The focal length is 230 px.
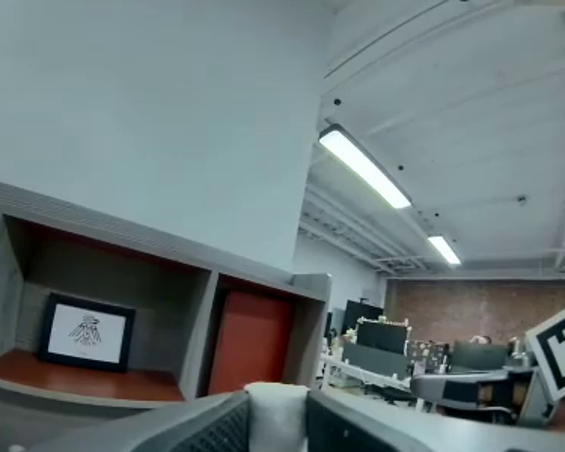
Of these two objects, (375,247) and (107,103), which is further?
(375,247)

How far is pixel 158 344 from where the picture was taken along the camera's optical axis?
14.42 inches

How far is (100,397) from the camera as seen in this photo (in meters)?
0.20

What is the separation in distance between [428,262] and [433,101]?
3.67 m

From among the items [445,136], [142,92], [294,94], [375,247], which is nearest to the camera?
[142,92]

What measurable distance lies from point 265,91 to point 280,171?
26.5 cm

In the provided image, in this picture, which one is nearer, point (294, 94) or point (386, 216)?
point (294, 94)

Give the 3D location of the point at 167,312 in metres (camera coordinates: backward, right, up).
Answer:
(-0.395, -0.227, -0.163)

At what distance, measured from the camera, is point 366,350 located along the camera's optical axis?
2155 millimetres

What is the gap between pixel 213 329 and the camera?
1.415 ft

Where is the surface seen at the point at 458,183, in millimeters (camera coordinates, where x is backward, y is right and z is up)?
(-2270, 1967, 571)

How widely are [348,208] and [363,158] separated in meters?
1.53

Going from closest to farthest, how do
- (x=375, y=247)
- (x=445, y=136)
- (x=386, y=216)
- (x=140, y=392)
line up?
(x=140, y=392), (x=445, y=136), (x=386, y=216), (x=375, y=247)

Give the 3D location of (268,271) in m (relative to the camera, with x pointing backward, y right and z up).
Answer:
(-0.532, -0.032, -0.108)

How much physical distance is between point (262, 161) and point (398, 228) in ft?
11.52

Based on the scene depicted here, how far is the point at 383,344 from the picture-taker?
209.5 centimetres

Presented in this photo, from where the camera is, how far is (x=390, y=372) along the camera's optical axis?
183.5 cm

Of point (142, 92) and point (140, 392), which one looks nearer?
point (140, 392)

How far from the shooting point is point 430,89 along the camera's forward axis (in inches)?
59.79

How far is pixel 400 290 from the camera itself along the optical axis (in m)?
4.61

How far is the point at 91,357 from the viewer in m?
0.27

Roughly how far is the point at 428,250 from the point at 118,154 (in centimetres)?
477.3

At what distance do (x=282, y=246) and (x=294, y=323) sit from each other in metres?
0.20
